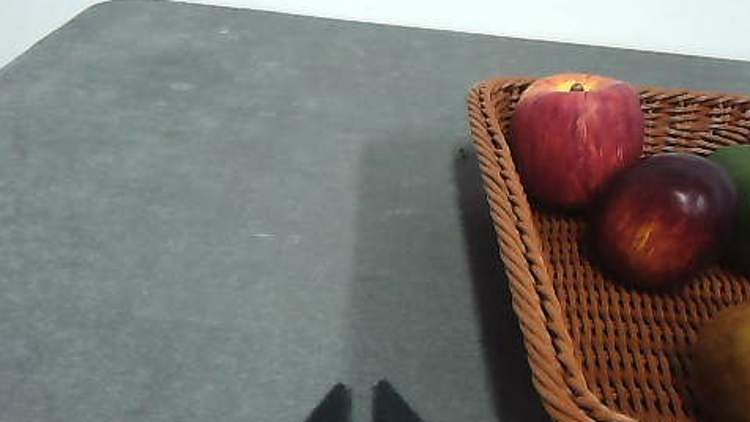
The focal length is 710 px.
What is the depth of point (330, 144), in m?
0.475
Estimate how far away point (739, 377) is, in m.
0.252
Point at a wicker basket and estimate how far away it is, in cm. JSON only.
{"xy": [608, 345], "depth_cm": 31.1}
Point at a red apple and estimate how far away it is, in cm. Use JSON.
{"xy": [577, 129], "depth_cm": 36.2}
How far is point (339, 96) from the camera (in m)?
0.544
